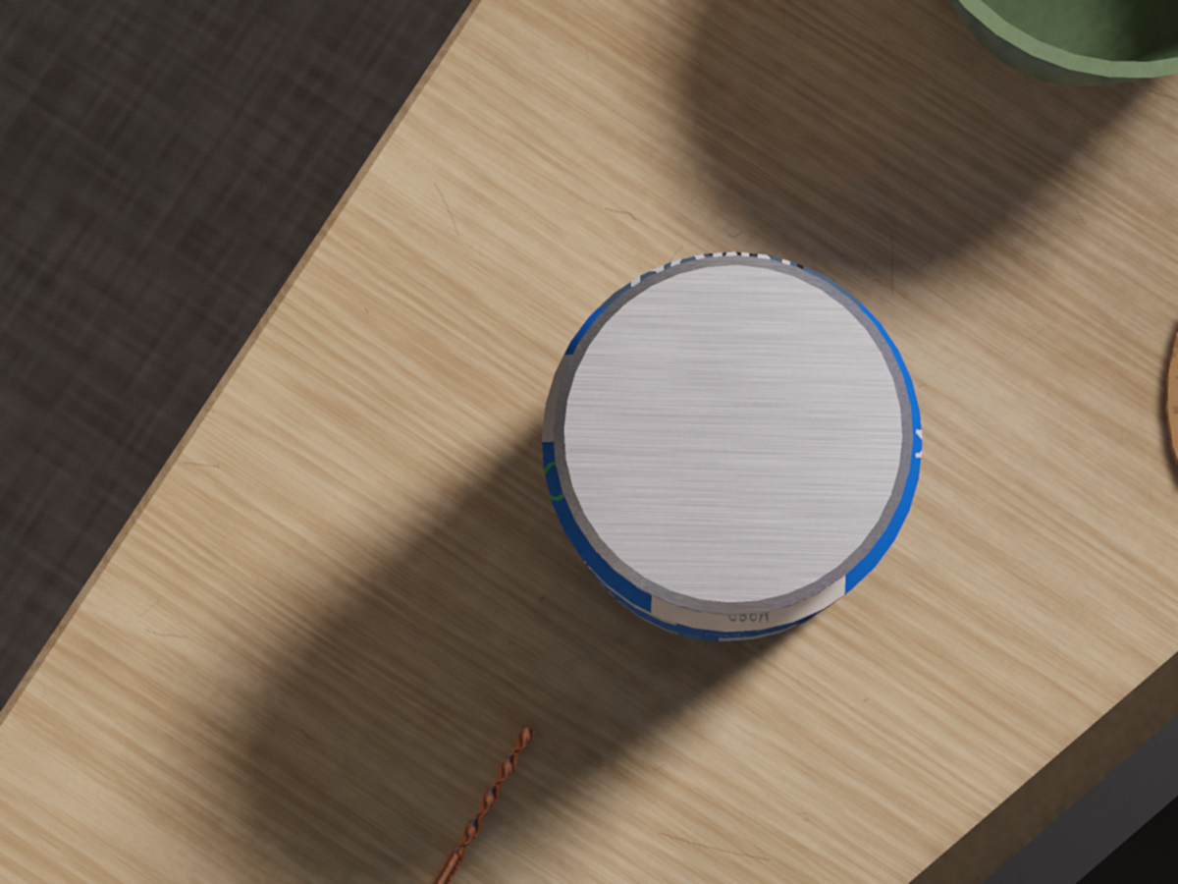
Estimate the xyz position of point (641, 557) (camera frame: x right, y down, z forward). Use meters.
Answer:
(0.009, 0.020, 0.673)

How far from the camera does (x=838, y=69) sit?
0.815 meters

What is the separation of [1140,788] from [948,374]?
149mm

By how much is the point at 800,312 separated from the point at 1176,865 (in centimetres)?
18.6

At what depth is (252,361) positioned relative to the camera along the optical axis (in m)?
0.814

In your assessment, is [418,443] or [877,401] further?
[418,443]

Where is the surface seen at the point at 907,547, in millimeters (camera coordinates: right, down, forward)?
(67, 22, 808)

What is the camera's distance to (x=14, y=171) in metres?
1.610

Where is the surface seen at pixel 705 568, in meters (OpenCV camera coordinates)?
(0.020, 0.022, 0.673)

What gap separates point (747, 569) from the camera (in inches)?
26.47

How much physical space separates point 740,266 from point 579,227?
0.466 ft

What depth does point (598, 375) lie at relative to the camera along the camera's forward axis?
675 mm

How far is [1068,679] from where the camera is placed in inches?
31.69

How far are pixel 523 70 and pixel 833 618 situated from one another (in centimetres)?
13.3

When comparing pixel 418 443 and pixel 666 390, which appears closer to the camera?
pixel 666 390

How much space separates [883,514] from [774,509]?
0.019 meters

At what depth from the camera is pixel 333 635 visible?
2.657 feet

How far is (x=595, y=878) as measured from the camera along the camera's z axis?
2.641 ft

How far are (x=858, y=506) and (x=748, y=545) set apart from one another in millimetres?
20

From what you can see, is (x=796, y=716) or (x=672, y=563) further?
(x=796, y=716)

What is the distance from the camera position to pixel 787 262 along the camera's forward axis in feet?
2.282
